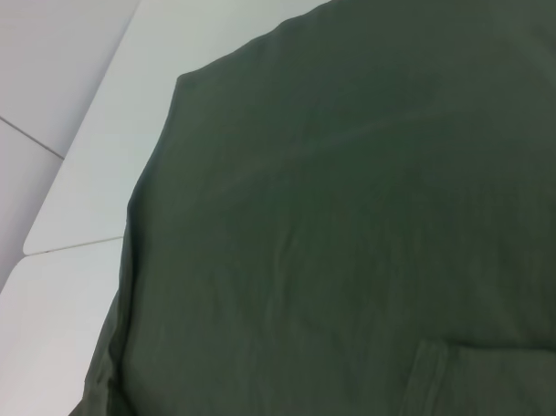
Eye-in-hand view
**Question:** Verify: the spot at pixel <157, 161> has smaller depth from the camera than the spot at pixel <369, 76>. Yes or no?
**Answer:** no

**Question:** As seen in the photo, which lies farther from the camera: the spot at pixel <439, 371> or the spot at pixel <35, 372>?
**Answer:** spot at pixel <35, 372>

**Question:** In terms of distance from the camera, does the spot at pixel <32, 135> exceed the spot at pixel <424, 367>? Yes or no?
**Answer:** yes

